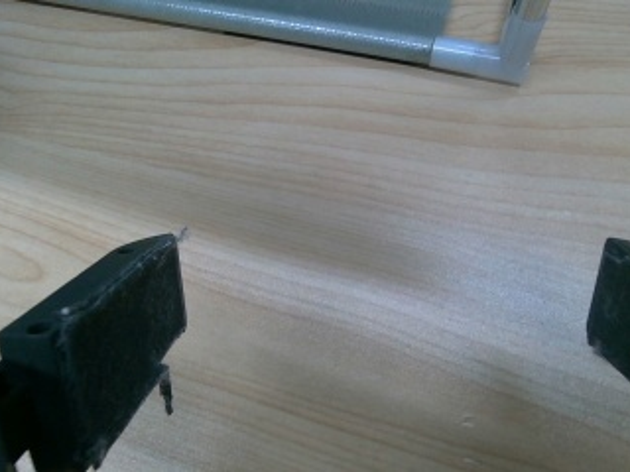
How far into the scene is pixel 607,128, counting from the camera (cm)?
14.2 cm, roughly.

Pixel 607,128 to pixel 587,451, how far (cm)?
The distance is about 10.6 cm.

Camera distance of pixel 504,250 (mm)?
That's 126 mm.

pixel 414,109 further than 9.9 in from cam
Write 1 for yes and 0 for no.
0

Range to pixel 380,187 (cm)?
14.1 cm from the camera.

